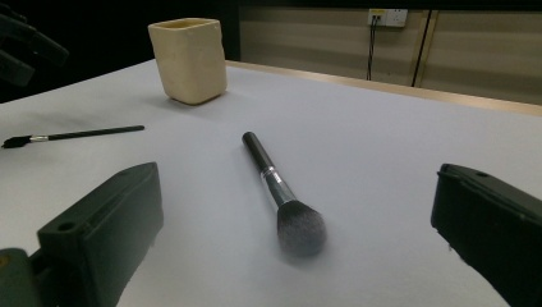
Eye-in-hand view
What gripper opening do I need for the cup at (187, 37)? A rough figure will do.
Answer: 4 inches.
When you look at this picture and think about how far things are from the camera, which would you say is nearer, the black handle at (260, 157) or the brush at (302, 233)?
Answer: The brush.
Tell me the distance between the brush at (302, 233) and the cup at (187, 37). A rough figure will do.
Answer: 12 inches.
